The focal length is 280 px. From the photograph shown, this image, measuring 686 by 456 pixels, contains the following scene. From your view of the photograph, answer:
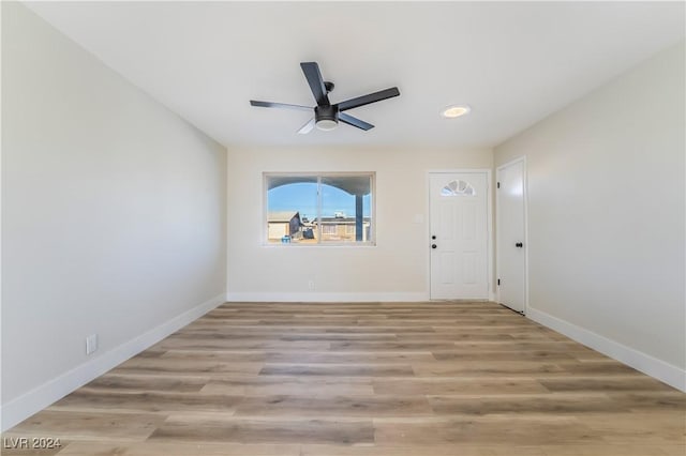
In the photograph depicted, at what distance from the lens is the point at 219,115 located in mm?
3184

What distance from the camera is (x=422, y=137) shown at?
3.96 meters

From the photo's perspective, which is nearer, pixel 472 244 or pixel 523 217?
pixel 523 217

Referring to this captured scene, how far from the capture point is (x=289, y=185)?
15.2 ft

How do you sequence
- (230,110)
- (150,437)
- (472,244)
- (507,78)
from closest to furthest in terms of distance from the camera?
1. (150,437)
2. (507,78)
3. (230,110)
4. (472,244)

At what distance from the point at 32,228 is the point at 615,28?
12.4ft

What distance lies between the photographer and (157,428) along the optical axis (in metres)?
1.58

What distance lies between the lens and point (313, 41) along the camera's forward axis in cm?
192

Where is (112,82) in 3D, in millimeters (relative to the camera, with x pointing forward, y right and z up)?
(2262, -1838, 1156)

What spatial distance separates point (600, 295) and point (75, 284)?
4.23 metres

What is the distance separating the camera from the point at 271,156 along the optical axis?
451 centimetres

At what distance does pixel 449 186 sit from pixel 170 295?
4.09 m

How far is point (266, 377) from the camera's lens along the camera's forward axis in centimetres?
214

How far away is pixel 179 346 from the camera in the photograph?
2729 mm

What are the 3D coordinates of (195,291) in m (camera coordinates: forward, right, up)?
(3.60, -1.87, -0.81)

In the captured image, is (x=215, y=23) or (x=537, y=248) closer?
(x=215, y=23)

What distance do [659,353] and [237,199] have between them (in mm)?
4894

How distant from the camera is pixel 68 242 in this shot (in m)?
1.89

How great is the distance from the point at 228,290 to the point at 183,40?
3.50m

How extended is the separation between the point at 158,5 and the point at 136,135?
4.17 ft

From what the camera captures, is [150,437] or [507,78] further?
[507,78]

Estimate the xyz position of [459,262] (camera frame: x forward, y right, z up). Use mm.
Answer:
(4512, 1846, -553)

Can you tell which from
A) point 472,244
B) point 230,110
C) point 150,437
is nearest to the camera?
point 150,437
